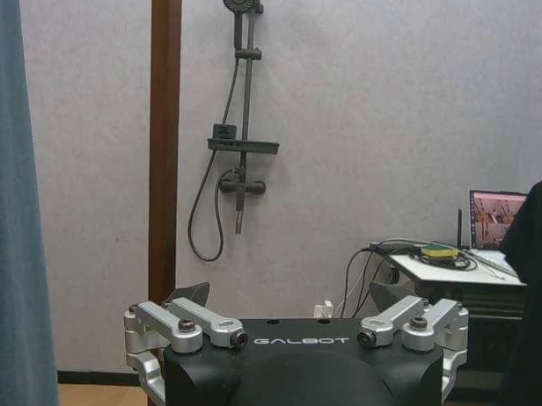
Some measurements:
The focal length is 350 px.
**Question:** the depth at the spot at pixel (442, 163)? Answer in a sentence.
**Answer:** The picture puts the spot at pixel (442, 163) at a depth of 1.48 m.

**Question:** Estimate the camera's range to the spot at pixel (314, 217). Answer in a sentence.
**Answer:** The distance from the camera to the spot at pixel (314, 217) is 1.50 m.

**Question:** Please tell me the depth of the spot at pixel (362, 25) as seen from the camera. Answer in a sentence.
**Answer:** From where the picture was taken, the spot at pixel (362, 25) is about 1.42 m away.

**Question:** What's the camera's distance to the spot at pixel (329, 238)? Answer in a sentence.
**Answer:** The spot at pixel (329, 238) appears at a camera distance of 1.51 m.

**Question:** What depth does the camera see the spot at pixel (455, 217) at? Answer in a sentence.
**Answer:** The spot at pixel (455, 217) sits 1.51 m from the camera.

